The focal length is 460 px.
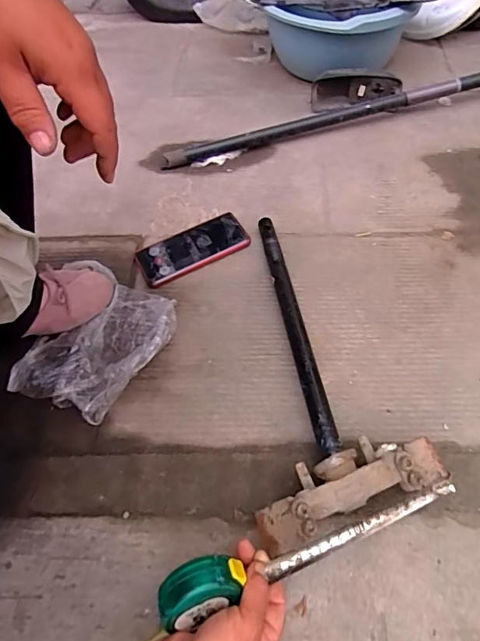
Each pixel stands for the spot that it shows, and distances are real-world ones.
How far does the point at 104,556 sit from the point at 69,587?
3.7 centimetres

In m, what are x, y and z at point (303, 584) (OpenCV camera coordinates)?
(0.064, 0.249, 0.456)

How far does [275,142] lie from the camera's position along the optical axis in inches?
31.45

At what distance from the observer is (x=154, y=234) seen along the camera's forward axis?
0.719 m

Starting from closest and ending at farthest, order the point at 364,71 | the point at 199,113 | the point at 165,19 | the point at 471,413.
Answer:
1. the point at 471,413
2. the point at 364,71
3. the point at 199,113
4. the point at 165,19

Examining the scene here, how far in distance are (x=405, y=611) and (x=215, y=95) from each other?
35.15 inches

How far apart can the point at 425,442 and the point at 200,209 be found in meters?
0.488

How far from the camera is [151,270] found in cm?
67.8

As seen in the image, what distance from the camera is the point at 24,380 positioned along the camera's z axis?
0.565 m

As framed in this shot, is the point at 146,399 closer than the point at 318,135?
Yes

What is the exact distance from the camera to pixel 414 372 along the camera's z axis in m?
0.553

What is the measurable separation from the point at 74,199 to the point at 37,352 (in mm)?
305

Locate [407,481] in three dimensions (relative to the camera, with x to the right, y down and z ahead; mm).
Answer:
(158, 147, 424)

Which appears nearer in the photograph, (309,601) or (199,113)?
(309,601)

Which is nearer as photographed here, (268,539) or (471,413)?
(268,539)

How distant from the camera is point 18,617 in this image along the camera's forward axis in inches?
18.60

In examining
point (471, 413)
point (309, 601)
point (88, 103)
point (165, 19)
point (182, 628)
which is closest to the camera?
point (88, 103)

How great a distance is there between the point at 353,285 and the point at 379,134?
0.354 m

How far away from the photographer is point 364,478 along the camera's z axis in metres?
0.437

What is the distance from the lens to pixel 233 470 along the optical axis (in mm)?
519

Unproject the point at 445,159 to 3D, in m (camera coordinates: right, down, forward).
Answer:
(0.368, -0.289, 0.755)

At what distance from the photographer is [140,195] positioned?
0.764m

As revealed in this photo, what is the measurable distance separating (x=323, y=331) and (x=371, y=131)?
44.0 centimetres
